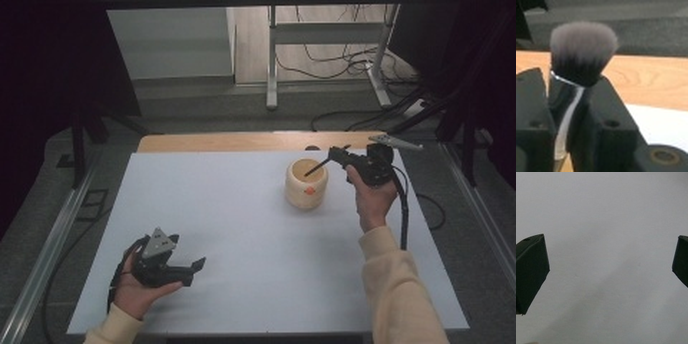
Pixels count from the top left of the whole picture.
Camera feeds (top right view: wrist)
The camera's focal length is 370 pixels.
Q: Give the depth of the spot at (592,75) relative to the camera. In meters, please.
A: The spot at (592,75) has a depth from the camera of 0.083 m.
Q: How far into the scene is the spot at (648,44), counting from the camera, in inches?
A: The spot at (648,44) appears at a camera distance of 60.3 in.
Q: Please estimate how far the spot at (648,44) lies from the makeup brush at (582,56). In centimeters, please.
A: The actual distance between the spot at (648,44) and the makeup brush at (582,56) is close to 147.2 cm.
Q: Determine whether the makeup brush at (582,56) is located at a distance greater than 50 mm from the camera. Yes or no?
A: Yes
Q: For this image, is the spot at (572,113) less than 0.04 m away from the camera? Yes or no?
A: No
